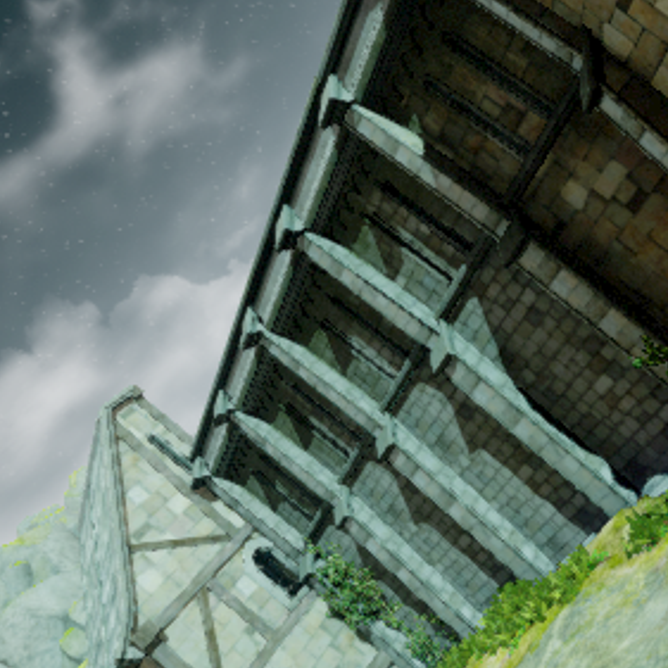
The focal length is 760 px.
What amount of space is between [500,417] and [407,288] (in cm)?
345

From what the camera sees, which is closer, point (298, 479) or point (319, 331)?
point (319, 331)

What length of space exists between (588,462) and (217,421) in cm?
1127

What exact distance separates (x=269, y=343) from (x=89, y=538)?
46.6ft

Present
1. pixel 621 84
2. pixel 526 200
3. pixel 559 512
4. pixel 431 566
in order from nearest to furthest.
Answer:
1. pixel 621 84
2. pixel 526 200
3. pixel 559 512
4. pixel 431 566

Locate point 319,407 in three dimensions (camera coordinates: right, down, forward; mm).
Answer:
(-222, 1887, 21259)

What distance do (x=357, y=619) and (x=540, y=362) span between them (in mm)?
11906

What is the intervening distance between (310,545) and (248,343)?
303 inches

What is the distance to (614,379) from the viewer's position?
565 inches

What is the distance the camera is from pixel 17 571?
40459 mm

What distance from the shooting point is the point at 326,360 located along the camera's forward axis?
65.3 ft

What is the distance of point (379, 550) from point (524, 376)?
803 centimetres

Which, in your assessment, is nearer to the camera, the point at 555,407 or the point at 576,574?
the point at 576,574

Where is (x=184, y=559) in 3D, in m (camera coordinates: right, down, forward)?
(-4.11, 6.50, 24.81)

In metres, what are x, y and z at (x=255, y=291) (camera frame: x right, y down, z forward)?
(-1.82, -1.15, 19.83)

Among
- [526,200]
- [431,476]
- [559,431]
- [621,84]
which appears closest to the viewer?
[621,84]

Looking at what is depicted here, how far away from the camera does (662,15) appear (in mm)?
8389

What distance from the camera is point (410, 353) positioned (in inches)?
707

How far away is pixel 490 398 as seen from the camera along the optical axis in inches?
634

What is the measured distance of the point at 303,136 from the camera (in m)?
16.1

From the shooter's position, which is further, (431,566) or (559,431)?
(431,566)

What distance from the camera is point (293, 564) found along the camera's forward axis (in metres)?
25.4

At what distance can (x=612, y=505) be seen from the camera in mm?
15348
